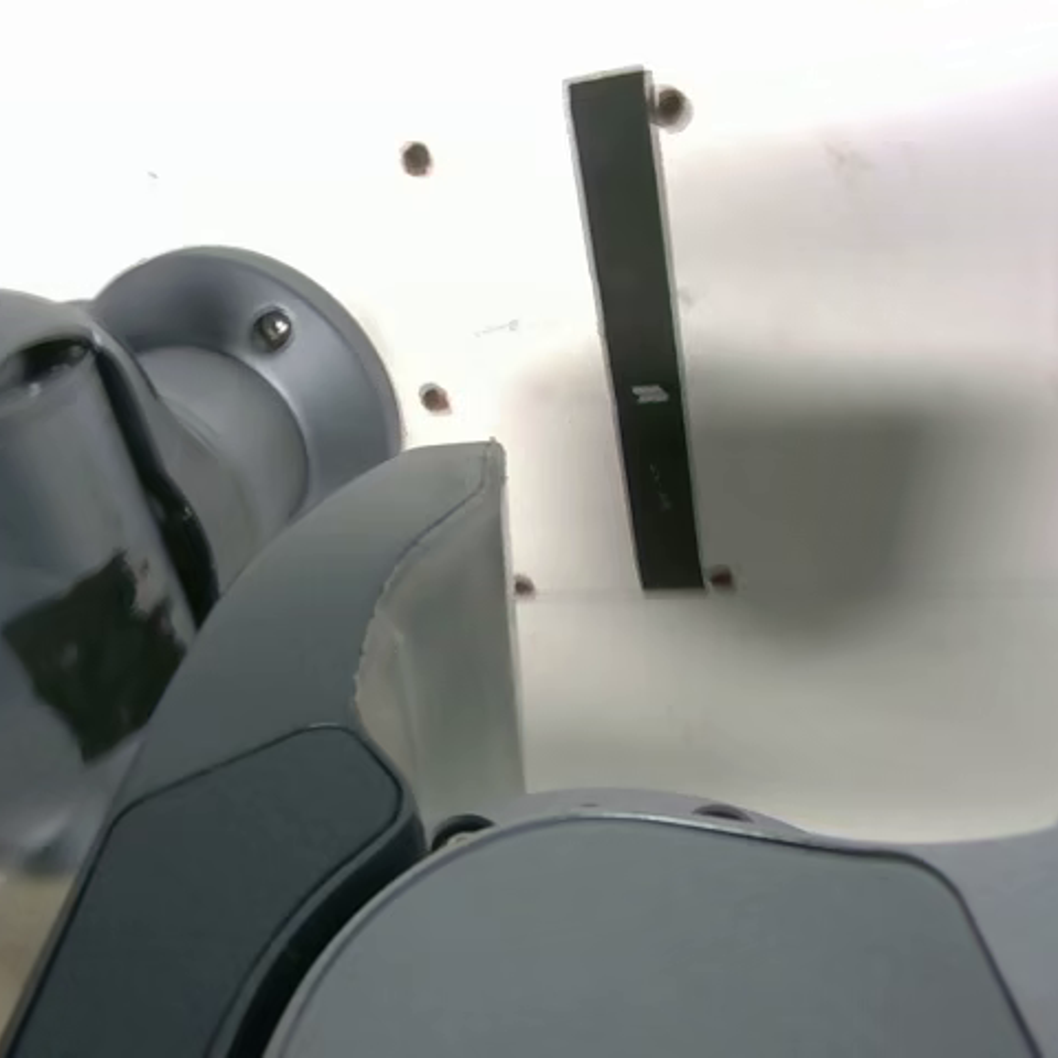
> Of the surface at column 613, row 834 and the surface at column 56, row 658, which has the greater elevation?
The surface at column 613, row 834
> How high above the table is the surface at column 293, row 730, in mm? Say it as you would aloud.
One hundred seventy-eight millimetres
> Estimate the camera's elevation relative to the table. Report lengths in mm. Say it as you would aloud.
Two hundred twenty-six millimetres
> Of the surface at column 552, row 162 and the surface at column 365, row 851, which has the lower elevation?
The surface at column 552, row 162
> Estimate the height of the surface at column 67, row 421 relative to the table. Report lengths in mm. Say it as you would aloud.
One hundred millimetres
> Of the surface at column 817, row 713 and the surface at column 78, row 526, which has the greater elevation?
The surface at column 78, row 526
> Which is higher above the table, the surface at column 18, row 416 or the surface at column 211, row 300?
The surface at column 18, row 416
